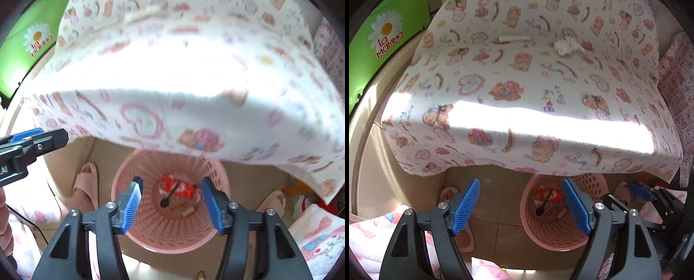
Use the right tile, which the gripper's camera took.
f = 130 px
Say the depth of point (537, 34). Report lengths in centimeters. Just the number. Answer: 18.0
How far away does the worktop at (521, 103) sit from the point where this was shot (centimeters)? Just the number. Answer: 12.0
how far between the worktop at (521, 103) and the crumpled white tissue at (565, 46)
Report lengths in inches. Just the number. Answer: 5.6
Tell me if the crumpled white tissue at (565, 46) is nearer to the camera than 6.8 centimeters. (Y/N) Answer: N
